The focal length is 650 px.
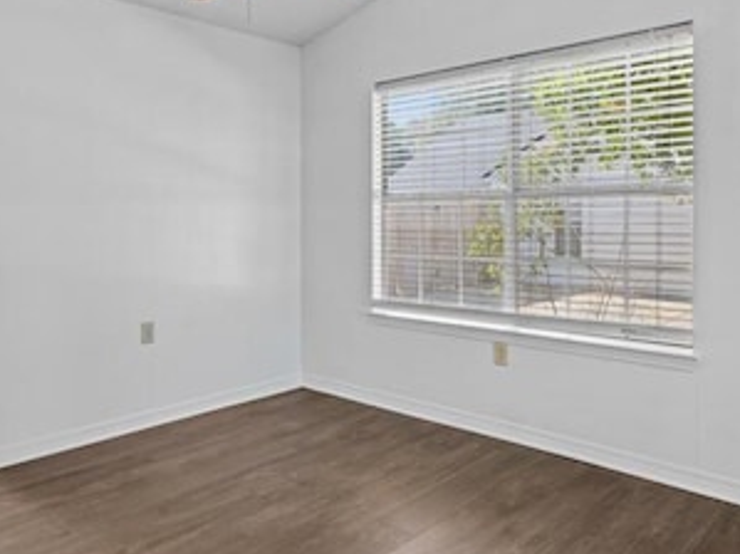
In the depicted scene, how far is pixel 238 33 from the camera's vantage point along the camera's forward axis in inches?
164

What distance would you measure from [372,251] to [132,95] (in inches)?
71.7

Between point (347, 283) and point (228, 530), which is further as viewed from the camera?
point (347, 283)

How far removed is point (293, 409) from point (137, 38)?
8.19 feet

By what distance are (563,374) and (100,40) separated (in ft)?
10.2

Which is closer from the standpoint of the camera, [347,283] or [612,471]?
[612,471]

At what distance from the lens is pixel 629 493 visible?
321cm

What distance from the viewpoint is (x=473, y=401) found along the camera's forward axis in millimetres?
3966

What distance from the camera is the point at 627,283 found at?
3446 mm

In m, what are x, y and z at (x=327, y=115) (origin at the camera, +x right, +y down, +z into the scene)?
(-0.32, -1.15, 4.51)

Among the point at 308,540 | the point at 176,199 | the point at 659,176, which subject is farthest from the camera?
the point at 176,199

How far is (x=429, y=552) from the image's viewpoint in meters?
2.60

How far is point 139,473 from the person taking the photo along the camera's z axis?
319 centimetres

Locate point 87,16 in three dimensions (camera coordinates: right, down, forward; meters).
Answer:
(-1.57, -1.45, 3.34)

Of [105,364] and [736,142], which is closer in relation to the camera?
[736,142]

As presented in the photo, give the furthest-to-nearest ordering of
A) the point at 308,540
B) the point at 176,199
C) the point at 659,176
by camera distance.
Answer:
the point at 176,199, the point at 659,176, the point at 308,540

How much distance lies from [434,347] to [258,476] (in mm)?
1394

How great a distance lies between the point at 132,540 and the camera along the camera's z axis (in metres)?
2.56

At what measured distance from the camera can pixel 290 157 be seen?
15.2 feet

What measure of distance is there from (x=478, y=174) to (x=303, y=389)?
6.52ft

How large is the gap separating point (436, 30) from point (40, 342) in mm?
2871

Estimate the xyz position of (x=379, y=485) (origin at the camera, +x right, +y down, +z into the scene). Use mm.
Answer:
(20, 960, 3174)

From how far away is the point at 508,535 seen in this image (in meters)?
2.77
